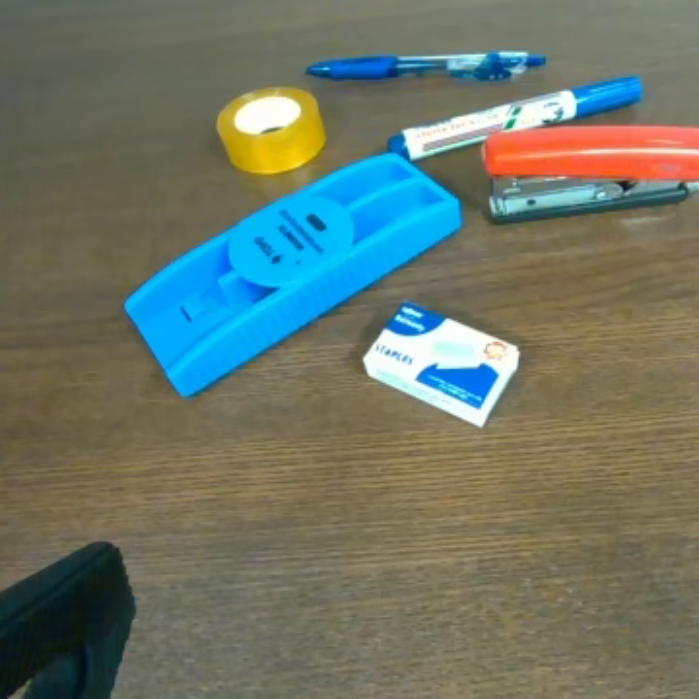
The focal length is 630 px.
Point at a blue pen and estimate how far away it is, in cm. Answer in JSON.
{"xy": [426, 65], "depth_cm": 37.4}
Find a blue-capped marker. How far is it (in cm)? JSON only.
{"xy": [515, 113], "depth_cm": 32.5}
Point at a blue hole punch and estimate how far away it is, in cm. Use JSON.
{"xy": [292, 257], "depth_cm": 25.9}
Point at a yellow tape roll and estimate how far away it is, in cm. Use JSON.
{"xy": [270, 129], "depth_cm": 33.8}
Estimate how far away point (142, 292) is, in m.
0.263
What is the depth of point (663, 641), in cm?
18.7
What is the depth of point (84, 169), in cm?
35.1
